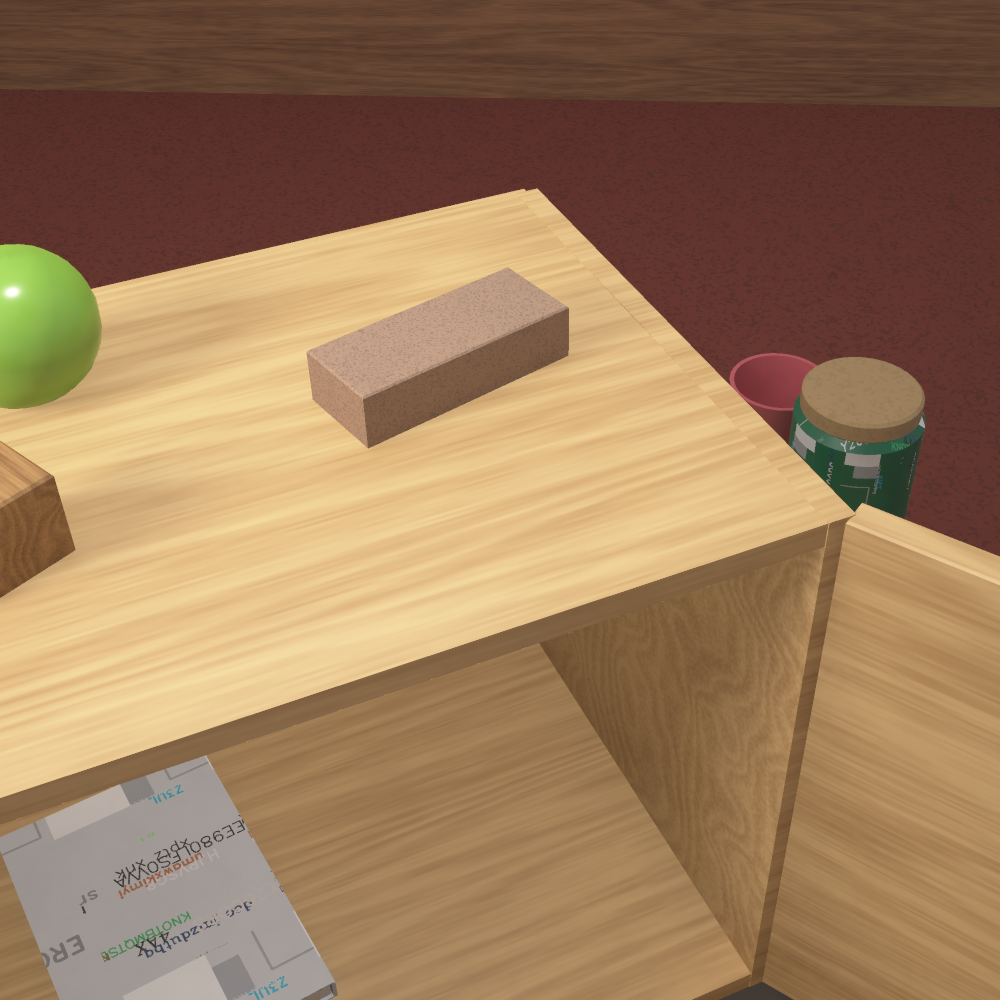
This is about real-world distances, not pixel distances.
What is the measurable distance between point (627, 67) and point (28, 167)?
137.5 cm

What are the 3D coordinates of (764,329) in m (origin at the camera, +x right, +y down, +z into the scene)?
(0.482, -0.311, 2.559)

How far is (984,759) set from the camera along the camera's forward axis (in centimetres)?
53.8

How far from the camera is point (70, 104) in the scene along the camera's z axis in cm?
336.0

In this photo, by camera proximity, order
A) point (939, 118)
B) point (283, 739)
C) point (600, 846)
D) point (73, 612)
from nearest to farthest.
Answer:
point (73, 612) < point (600, 846) < point (283, 739) < point (939, 118)

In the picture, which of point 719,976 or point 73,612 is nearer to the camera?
point 73,612

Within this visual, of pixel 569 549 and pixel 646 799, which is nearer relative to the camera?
pixel 569 549

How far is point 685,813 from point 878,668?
0.712 ft

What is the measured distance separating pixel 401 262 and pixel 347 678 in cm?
26.3

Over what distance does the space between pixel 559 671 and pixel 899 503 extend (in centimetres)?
24.8

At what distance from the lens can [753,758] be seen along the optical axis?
0.63m

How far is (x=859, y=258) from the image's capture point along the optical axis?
2740 mm

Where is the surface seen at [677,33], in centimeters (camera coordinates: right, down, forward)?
(40.4, -106.1, 319.4)

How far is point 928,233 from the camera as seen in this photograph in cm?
280.7

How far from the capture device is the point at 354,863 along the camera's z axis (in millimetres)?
765

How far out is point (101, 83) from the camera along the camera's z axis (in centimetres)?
340.2

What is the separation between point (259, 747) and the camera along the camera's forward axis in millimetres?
829
